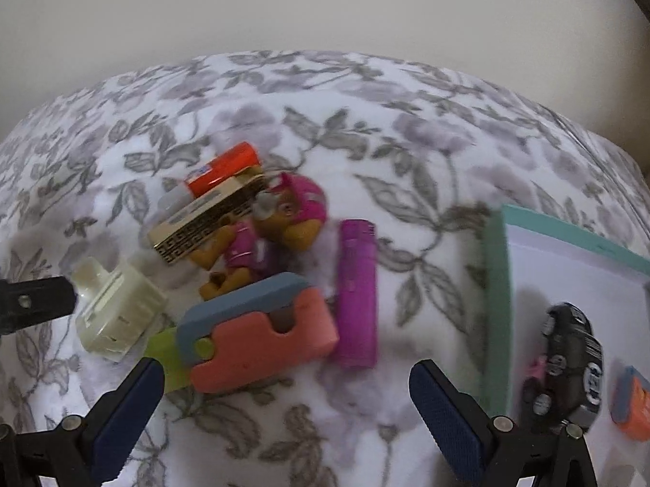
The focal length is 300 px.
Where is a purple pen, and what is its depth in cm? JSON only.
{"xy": [357, 261], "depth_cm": 14.8}
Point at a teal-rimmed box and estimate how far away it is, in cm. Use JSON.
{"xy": [510, 219], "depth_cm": 13.4}
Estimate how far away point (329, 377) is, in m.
0.13
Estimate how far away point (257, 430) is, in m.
0.13
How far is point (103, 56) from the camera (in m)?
0.34
